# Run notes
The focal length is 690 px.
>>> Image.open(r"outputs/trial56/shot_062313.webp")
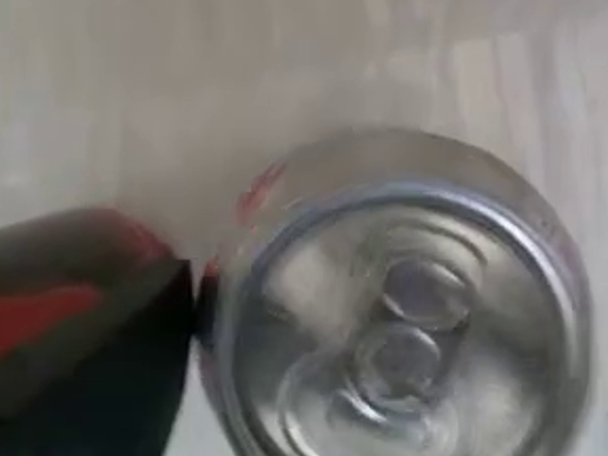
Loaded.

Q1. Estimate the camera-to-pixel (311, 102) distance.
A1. 21.1 cm

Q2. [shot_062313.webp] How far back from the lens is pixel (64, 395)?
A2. 6.8 cm

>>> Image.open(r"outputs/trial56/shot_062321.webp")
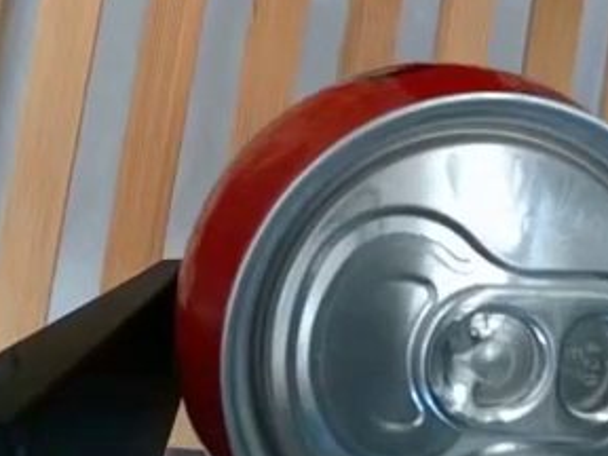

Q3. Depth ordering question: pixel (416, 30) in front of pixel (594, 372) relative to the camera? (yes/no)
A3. No

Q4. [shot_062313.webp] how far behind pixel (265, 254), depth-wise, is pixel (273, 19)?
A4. 11.3 cm

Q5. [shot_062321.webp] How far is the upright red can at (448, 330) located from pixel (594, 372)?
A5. 1.7 cm

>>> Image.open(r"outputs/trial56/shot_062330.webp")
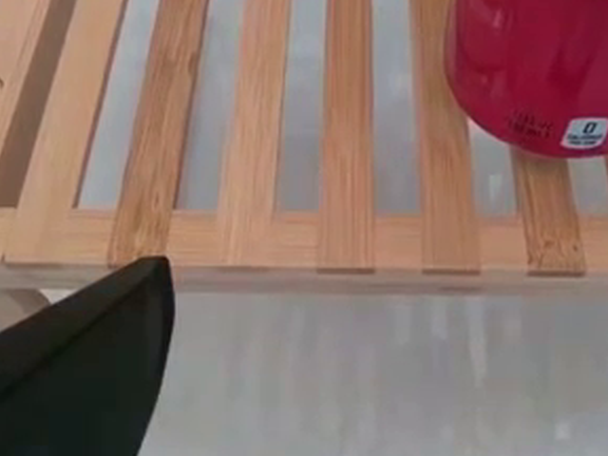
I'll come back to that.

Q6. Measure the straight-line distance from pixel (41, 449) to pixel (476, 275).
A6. 12.5 cm

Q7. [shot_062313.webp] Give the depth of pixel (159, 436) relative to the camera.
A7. 9.4 cm

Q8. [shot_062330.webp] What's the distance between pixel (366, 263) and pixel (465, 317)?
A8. 18.2 cm

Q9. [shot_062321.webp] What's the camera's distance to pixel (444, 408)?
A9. 7.4 cm

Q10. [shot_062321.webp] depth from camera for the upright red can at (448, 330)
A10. 7.4 cm

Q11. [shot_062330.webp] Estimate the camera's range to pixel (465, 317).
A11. 34.2 cm

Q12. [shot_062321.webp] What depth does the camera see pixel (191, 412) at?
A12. 8.6 cm

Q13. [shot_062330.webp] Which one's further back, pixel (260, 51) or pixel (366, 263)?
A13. Pixel (260, 51)

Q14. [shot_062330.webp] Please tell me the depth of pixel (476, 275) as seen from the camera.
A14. 17.4 cm

